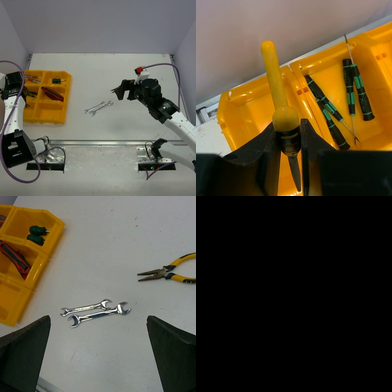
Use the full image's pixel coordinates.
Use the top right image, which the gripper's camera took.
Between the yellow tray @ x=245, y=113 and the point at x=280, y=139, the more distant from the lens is the yellow tray @ x=245, y=113.
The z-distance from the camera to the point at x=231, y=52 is 0.233 m.
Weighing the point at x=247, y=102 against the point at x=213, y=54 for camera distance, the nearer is the point at x=213, y=54.
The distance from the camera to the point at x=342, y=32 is 0.342 m.
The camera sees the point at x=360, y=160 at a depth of 0.033 m.
